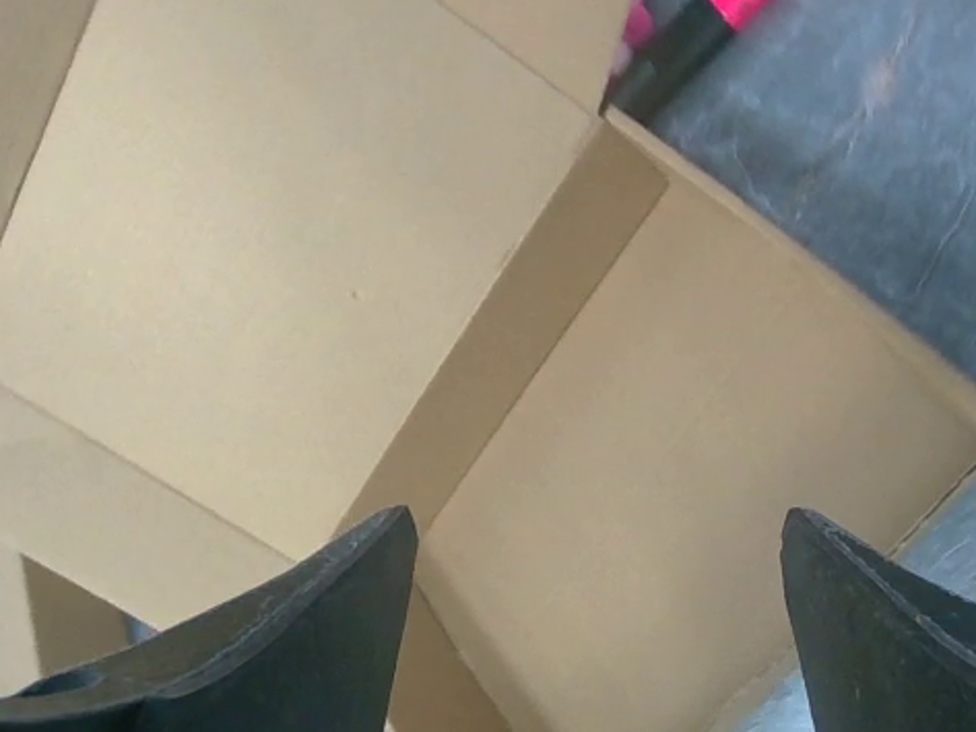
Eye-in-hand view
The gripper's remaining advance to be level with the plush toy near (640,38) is 283 mm.
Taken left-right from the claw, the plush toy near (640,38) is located 19 mm to the right.
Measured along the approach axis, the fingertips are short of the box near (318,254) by 186 mm.
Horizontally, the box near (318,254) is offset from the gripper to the left.
